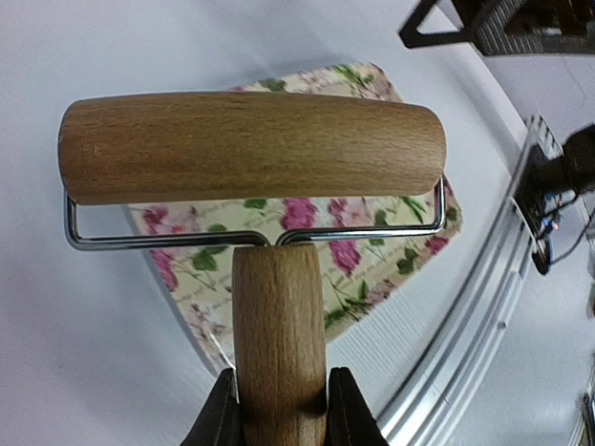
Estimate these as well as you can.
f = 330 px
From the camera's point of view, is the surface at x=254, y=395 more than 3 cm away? yes
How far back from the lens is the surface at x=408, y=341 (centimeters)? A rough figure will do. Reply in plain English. Close to 28 cm.
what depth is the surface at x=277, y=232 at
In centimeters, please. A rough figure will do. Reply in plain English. The depth is 25 cm.
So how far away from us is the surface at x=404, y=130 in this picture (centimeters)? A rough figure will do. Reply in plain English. 8 cm from the camera.
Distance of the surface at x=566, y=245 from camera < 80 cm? yes
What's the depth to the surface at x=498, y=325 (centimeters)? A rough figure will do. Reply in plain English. 32 cm.
